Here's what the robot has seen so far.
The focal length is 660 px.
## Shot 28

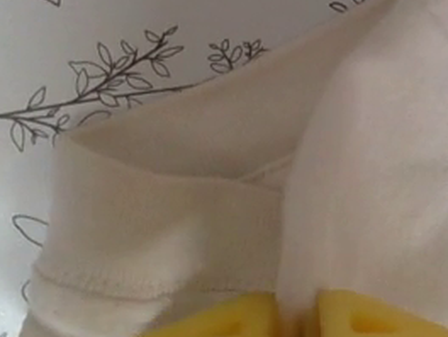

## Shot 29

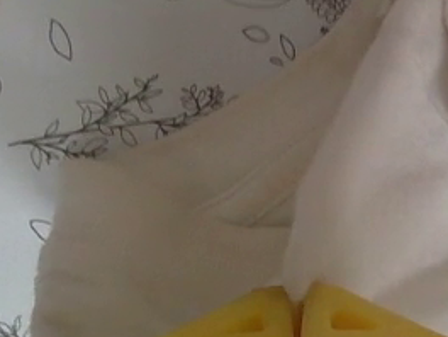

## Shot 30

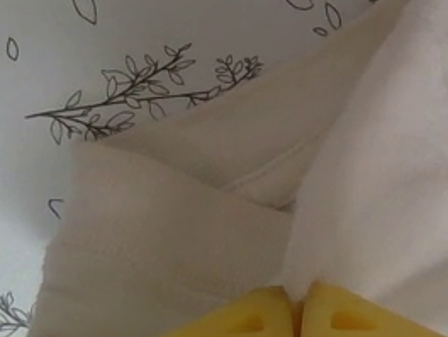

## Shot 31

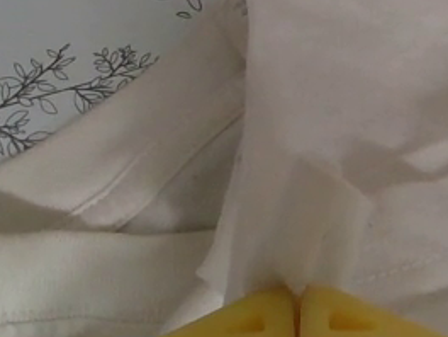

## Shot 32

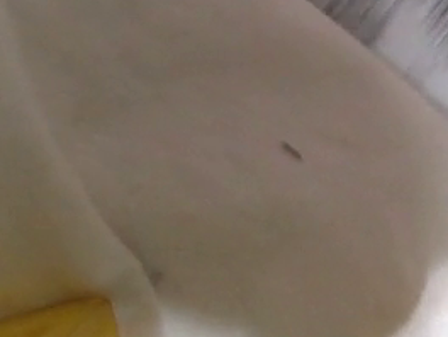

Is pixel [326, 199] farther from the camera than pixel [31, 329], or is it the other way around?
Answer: Pixel [326, 199]
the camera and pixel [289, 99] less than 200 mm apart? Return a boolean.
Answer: True
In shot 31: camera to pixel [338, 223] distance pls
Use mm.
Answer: Approx. 115 mm
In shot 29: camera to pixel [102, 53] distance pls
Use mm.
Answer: Approx. 160 mm
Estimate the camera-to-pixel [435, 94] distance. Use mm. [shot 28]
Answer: Approx. 119 mm
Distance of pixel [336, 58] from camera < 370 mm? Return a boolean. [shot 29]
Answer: True
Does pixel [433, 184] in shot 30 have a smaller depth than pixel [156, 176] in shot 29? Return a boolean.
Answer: True
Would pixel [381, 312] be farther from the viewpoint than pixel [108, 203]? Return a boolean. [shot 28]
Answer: False
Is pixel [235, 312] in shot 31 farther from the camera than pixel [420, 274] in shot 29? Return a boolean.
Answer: False
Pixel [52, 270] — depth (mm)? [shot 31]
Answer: Approx. 164 mm
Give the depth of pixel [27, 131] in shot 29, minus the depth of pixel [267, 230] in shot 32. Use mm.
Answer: 53 mm
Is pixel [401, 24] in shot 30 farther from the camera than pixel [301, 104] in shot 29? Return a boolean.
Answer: False
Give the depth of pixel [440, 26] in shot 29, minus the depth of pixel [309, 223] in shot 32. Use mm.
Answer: 32 mm
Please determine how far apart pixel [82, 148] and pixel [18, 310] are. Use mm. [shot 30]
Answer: Approx. 36 mm
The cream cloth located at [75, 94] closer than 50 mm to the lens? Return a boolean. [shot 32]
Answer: False
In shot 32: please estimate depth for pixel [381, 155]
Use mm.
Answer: Approx. 109 mm
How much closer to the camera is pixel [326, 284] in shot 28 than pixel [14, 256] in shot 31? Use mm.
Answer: 50 mm
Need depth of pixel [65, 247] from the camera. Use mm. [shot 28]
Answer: Approx. 122 mm
